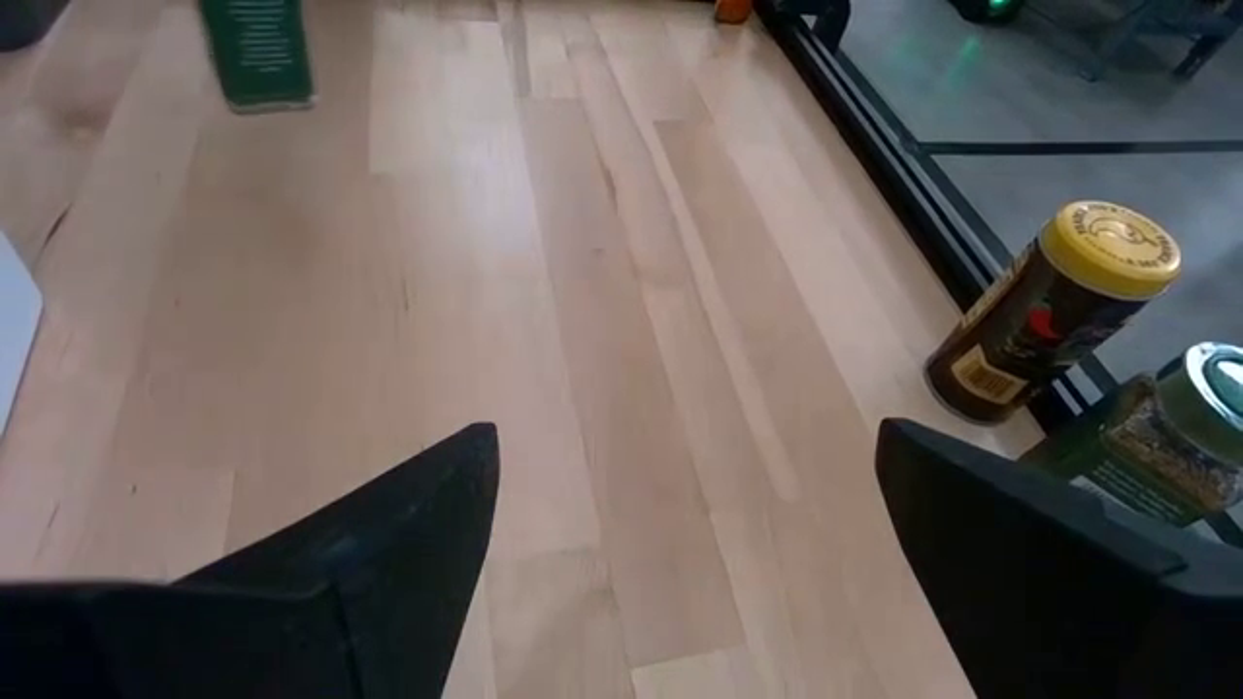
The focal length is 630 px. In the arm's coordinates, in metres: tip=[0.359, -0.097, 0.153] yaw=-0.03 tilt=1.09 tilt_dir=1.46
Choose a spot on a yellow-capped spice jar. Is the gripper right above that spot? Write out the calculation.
Yellow-capped spice jar: pixel (1098, 263)
Going straight down, the gripper lands at: (579, 685)
Error right in the image ≈ 0.187 m
Error up in the image ≈ 0.131 m
Image right, in the arm's axes = (cos(yaw), sin(yaw)) = (cos(-0.03), sin(-0.03)) = (1.000, -0.030)
Image up, in the arm's axes = (-sin(yaw), cos(yaw)) = (0.030, 1.000)
Move = error right * image right + error up * image up = 0.187 * (1.000, -0.030) + 0.131 * (0.030, 1.000) = (0.191, 0.125) m
New position = tip + move = (0.359, -0.097) + (0.191, 0.125) = (0.550, 0.028) m
Length of the move = sqrt(0.191^2 + 0.125^2) = 0.228 m
Lined up (within 0.02 m)? 0.228 >= 0.02, so no
